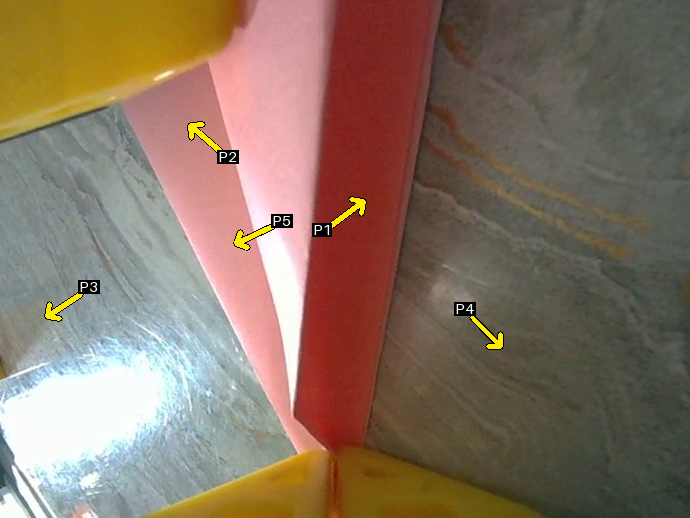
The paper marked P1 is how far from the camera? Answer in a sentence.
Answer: Seen from the camera, the paper marked P1 lies at a depth of 7.2 centimetres.
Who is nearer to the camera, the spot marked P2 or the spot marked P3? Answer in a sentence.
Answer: Between the spot marked P2 and the spot marked P3, the lens is nearest to the spot marked P2.
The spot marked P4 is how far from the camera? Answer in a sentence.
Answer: The image puts the spot marked P4 at a depth of 6.7 centimetres.
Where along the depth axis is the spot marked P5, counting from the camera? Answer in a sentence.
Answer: The distance from the camera to the spot marked P5 is 9.4 centimetres.
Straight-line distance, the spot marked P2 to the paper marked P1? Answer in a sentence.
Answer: Taking depth into account, the spot marked P2 and the paper marked P1 are 4.1 centimetres apart.
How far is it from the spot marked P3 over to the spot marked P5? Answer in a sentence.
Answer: Going straight from the spot marked P3 to the spot marked P5 covers 12.2 centimetres.
